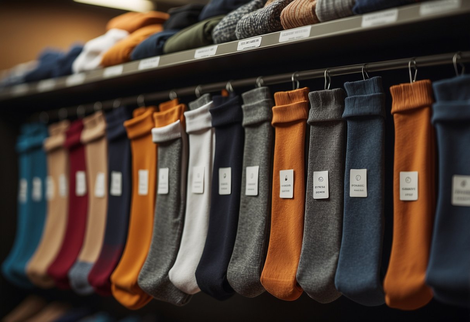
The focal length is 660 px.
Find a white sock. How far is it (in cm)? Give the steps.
Position in the image: (195, 200)
Endpoints: (186, 293), (206, 104)
Size in the image = sqrt((206 - 186)**2 + (293 - 104)**2) = 190 px
Physical size ~ 38.7 cm
Distance from the camera = focal length * physical size / size in the image = 660 * 38.7 / 190 = 134.4 cm
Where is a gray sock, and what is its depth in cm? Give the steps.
Position in the image: (322, 208)
Endpoints: (317, 300), (328, 90)
Size in the image = sqrt((328 - 317)**2 + (300 - 90)**2) = 210 px
Physical size ~ 37.4 cm
Distance from the camera = focal length * physical size / size in the image = 660 * 37.4 / 210 = 117.5 cm
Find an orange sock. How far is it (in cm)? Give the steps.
Position in the image: (412, 209)
Endpoints: (408, 309), (415, 81)
Size in the image = sqrt((415 - 408)**2 + (309 - 81)**2) = 228 px
Physical size ~ 37.4 cm
Distance from the camera = focal length * physical size / size in the image = 660 * 37.4 / 228 = 108.3 cm
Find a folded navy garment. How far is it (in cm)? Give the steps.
Position in the image: (152, 45)
Endpoints: (130, 59), (176, 29)
Size in the image = sqrt((176 - 130)**2 + (59 - 29)**2) = 55 px
Physical size ~ 11.9 cm
Distance from the camera = focal length * physical size / size in the image = 660 * 11.9 / 55 = 142.8 cm
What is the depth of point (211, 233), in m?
1.308
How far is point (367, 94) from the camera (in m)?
1.139
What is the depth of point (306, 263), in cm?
116.8
